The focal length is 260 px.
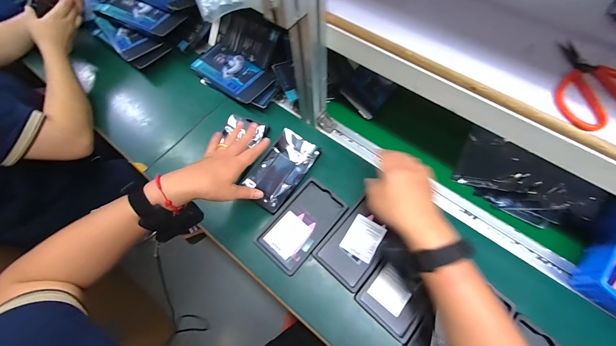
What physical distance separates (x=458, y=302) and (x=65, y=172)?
84.6cm

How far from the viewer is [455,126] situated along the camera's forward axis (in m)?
0.55

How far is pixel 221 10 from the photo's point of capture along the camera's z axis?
36.7 centimetres

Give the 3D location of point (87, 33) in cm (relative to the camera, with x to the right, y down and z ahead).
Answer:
(-56.4, -35.9, 66.8)

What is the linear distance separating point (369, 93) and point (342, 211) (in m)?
0.26

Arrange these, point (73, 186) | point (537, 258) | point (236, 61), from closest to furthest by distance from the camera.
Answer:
point (537, 258)
point (236, 61)
point (73, 186)

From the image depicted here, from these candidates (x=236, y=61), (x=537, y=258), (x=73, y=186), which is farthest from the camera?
(x=73, y=186)

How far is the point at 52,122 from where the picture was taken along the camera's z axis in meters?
0.50

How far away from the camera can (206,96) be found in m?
0.60

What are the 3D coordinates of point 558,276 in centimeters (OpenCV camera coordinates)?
(40.4, 16.7, 42.1)

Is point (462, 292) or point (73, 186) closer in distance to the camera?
point (462, 292)

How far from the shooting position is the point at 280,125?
22.47 inches

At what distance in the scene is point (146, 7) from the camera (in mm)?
607

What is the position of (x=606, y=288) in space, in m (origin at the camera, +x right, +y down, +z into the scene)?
(0.416, 0.161, 0.364)

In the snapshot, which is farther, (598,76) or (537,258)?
(537,258)

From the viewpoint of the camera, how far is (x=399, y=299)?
1.365 ft

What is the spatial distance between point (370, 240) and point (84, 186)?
75.5cm

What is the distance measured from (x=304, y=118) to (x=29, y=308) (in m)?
0.47

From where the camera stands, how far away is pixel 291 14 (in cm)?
31.1

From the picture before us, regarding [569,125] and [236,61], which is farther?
[236,61]

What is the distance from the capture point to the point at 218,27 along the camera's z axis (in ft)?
2.09

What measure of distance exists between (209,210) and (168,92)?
0.34 m

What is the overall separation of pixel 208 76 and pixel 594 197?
2.545 feet
